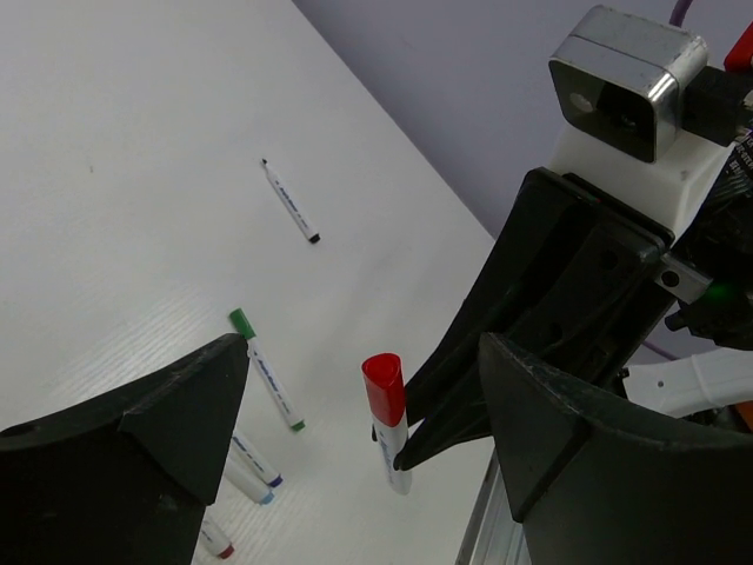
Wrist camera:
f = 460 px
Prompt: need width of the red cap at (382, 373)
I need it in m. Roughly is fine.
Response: I'd estimate 0.01 m.

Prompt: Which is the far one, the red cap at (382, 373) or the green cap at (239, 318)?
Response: That would be the green cap.

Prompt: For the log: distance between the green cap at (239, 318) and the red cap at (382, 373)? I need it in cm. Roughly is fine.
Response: ~30 cm

